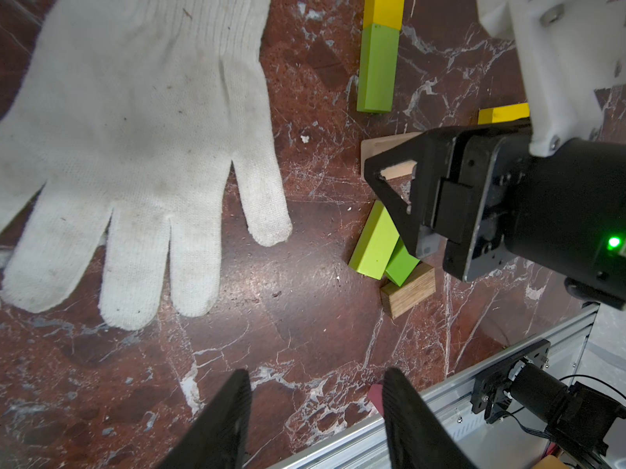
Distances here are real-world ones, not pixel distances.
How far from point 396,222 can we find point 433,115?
0.413 feet

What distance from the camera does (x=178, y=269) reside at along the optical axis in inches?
6.69

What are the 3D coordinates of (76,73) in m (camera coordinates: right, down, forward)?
(-0.109, -0.069, 0.122)

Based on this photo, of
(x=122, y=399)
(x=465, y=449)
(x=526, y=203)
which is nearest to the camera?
(x=526, y=203)

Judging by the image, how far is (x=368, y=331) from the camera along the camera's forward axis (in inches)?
10.62

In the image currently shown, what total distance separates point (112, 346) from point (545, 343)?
0.633 meters

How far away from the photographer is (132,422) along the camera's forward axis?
0.619ft

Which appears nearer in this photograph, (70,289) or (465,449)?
(70,289)

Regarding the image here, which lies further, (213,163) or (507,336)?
(507,336)

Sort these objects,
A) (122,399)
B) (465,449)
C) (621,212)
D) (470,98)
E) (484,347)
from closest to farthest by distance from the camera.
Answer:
(621,212) < (122,399) < (470,98) < (484,347) < (465,449)

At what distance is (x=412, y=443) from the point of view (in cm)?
6.8

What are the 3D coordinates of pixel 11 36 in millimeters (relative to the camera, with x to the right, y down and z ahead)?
(-133, -82, 118)

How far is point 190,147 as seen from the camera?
0.154m

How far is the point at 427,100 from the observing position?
0.226 m

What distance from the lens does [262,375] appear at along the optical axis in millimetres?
227

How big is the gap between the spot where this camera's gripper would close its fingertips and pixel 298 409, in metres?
0.195

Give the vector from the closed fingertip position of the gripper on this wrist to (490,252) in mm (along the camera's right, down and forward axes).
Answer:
(86, -42, 34)

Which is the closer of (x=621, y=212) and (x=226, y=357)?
(x=621, y=212)

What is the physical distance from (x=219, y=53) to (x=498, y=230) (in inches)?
6.68

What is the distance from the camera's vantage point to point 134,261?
0.516 feet

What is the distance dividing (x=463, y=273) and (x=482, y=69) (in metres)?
0.218

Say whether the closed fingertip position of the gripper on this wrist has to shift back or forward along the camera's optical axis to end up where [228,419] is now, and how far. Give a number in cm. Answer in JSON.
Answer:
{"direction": "back", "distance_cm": 2.0}

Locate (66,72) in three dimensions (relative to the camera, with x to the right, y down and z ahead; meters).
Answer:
(-0.112, -0.069, 0.121)

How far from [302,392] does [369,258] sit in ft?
0.452

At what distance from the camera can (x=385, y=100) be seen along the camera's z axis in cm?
19.4

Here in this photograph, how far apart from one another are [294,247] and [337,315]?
81 millimetres

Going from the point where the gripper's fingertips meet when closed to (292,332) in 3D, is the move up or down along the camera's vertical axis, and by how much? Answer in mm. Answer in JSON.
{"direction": "down", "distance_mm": 30}
